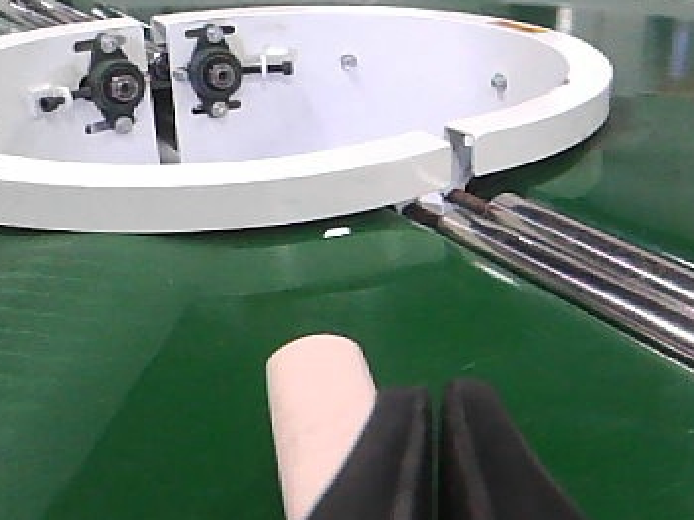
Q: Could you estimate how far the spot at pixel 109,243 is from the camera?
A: approx. 61.8 centimeters
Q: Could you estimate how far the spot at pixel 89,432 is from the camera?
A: approx. 44.0 centimeters
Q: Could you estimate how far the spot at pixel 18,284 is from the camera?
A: approx. 57.6 centimeters
